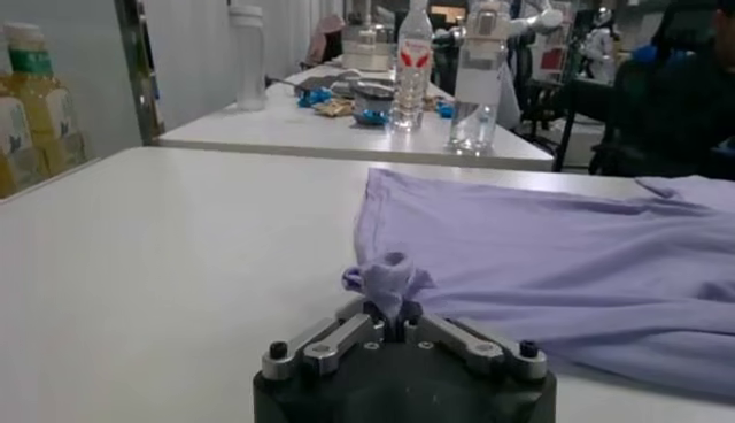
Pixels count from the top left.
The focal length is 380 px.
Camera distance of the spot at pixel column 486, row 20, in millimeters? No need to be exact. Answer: 515
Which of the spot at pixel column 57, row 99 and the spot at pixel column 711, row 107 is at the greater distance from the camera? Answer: spot at pixel column 711, row 107
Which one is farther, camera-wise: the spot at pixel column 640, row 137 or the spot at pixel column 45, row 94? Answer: spot at pixel column 640, row 137
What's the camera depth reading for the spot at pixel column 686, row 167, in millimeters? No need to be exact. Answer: 1213
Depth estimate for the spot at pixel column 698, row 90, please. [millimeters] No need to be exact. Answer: 1193
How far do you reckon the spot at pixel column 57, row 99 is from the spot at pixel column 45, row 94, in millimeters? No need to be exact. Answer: 20
